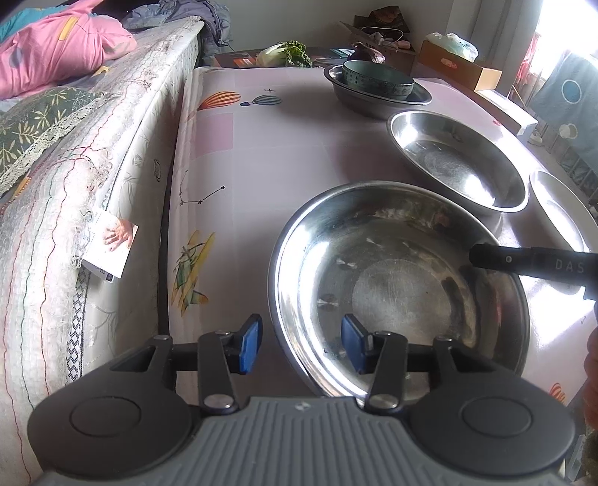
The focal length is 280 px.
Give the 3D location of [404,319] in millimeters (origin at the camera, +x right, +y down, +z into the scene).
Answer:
(70, 44, 175)

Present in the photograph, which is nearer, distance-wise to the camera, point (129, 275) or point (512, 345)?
point (512, 345)

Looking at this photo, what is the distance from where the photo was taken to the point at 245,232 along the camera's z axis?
0.726 feet

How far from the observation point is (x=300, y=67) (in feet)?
1.55

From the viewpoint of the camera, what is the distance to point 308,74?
448mm

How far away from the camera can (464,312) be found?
0.17 m

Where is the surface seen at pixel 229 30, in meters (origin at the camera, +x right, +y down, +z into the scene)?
(-0.376, -1.184, 1.086)

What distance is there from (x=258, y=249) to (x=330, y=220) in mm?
61

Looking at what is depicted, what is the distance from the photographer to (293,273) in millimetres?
166

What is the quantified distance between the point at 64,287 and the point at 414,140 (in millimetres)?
392

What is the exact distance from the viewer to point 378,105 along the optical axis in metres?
0.32

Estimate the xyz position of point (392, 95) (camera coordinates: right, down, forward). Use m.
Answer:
(0.129, -0.222, 0.332)

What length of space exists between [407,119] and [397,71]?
0.466 feet

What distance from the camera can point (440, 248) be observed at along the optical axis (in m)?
0.20

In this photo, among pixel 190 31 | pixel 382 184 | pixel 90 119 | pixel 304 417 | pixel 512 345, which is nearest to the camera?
pixel 304 417

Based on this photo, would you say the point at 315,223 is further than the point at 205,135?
No

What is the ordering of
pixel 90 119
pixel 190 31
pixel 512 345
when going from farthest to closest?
pixel 190 31 → pixel 90 119 → pixel 512 345

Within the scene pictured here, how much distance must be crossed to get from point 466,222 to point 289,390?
0.578 ft

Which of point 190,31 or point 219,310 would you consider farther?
point 190,31

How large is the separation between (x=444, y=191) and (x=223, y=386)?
0.817 ft

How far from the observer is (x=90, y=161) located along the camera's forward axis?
0.18 metres

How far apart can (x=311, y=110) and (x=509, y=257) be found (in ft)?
1.03

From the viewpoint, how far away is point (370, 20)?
1309 mm
